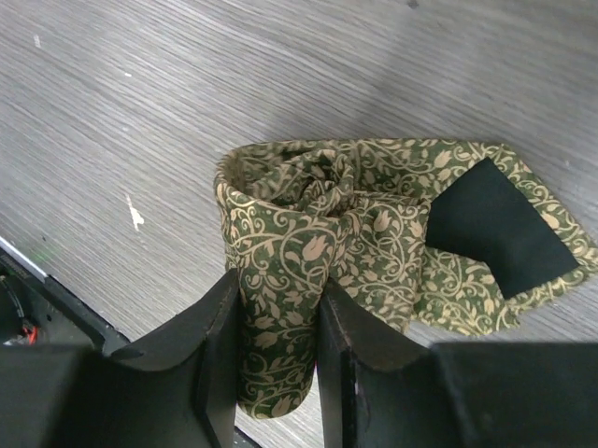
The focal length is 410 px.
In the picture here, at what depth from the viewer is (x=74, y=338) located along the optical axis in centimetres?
30.0

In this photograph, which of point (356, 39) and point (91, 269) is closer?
point (356, 39)

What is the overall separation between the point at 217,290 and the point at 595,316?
0.465 ft

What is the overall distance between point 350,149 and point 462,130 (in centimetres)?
4.2

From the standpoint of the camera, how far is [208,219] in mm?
221

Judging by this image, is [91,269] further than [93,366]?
Yes

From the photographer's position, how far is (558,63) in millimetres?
136

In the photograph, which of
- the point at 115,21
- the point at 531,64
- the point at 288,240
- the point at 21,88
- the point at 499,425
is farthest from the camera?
the point at 21,88

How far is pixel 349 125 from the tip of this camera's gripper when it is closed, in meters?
0.072

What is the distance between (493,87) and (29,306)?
35.0cm

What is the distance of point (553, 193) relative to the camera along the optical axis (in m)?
0.148

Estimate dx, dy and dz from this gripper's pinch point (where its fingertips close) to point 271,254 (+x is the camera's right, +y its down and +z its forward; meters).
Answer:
(0.001, -0.012, -0.042)

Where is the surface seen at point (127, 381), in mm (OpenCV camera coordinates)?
(-18, 17, 42)

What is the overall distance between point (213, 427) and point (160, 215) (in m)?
0.181

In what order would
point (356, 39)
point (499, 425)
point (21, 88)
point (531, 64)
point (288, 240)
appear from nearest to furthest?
point (499, 425), point (288, 240), point (531, 64), point (356, 39), point (21, 88)

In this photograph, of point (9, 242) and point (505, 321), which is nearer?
point (505, 321)

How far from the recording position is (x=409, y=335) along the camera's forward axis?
0.189 m

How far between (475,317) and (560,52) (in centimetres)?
9.8

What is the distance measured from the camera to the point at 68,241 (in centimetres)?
28.4

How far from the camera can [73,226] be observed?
0.905 feet

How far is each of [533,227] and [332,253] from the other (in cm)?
8.5

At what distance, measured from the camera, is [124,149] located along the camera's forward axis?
0.233 m

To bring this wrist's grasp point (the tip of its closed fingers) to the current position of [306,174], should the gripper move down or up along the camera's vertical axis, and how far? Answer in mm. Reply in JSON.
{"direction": "up", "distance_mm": 37}

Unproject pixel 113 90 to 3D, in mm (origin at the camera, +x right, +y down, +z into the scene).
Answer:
(-104, -75, 223)

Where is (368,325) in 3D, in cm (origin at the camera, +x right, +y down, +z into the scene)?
(1.6, 2.3, 9.1)

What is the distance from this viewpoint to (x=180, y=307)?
0.830 feet

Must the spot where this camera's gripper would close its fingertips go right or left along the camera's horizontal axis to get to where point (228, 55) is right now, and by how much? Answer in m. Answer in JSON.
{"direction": "left", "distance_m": 0.025}
